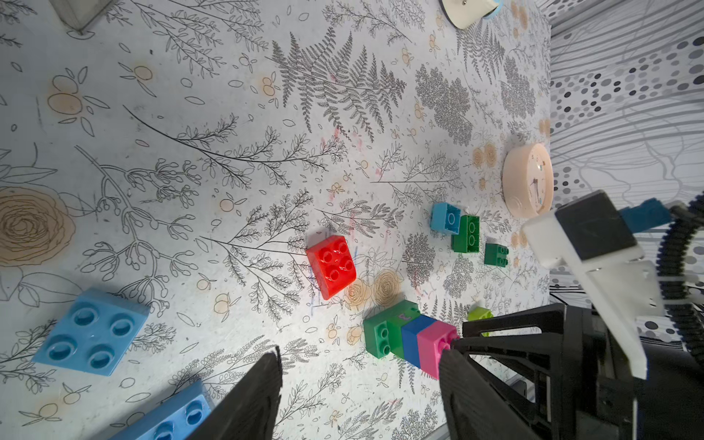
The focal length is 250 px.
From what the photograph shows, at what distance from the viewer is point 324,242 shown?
0.710 feet

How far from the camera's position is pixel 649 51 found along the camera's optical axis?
1.663 feet

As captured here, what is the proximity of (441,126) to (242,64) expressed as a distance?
0.247 m

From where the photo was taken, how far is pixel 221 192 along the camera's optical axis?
7.14 inches

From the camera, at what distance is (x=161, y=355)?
16.1 cm

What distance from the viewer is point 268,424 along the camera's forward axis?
3.26 inches

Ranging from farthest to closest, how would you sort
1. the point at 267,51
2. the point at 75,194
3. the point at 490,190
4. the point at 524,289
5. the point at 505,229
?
the point at 524,289, the point at 505,229, the point at 490,190, the point at 267,51, the point at 75,194

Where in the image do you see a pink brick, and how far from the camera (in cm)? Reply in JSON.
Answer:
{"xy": [433, 341], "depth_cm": 20.3}

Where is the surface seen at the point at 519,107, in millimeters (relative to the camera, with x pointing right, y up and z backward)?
(315, 205, -477)

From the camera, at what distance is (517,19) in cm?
47.9

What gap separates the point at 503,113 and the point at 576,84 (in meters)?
0.342

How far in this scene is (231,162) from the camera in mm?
185

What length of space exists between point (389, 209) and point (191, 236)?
186 millimetres

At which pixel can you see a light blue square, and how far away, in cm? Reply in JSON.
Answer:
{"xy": [91, 331], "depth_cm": 12.9}

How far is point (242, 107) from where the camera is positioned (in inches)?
7.47

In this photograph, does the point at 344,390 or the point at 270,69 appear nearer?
the point at 270,69

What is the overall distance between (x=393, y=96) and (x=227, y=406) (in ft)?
0.956

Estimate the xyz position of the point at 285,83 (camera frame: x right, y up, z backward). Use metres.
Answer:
(-0.060, 0.109, -0.209)

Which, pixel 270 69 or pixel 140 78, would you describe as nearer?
pixel 140 78
